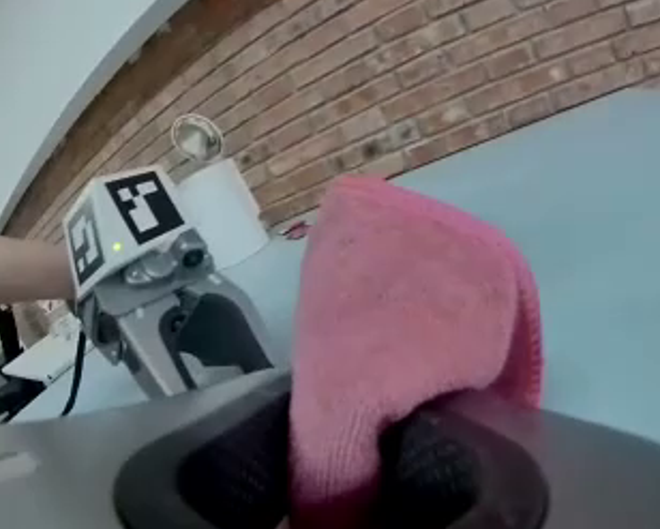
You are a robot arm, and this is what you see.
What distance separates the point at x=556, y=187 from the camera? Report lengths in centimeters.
about 32.5 cm
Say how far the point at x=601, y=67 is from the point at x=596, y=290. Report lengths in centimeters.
about 66.4 cm
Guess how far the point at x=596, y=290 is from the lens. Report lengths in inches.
about 7.1 in
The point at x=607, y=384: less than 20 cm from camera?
yes
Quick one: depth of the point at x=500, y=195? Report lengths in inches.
about 15.0 in
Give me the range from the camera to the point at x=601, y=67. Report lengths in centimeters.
about 48.7 cm
